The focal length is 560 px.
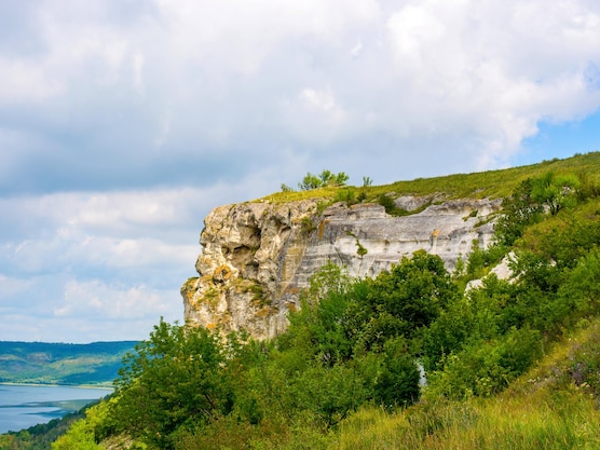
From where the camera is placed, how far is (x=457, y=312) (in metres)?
24.7

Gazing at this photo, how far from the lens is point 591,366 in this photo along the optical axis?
42.2ft

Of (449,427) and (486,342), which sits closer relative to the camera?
(449,427)

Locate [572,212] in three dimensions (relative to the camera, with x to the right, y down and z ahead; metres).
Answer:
(14.99, -0.71, 30.95)

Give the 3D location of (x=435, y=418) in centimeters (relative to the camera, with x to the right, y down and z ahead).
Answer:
(217, 310, 901)

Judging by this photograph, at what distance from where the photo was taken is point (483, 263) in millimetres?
40119

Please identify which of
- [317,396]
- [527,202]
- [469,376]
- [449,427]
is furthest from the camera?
[527,202]

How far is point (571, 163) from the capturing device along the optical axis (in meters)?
62.3

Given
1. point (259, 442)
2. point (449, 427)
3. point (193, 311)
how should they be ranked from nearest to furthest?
point (449, 427) → point (259, 442) → point (193, 311)

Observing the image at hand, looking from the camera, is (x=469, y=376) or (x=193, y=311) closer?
(x=469, y=376)

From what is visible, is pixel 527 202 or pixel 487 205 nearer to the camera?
pixel 527 202

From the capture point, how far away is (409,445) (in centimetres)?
817

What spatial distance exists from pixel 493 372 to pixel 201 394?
1530 centimetres

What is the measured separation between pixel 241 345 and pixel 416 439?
92.4ft

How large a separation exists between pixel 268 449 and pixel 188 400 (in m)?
17.4

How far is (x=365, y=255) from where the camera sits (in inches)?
2369

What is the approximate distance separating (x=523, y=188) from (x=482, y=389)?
28853 mm

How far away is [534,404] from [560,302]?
9689mm

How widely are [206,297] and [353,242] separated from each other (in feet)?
74.8

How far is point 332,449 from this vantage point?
30.5 feet

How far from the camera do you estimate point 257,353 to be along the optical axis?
38.7 metres

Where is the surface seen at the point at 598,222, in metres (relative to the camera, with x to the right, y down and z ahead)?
(12.53, -0.09, 23.63)

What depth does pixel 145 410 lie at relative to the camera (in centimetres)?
2862
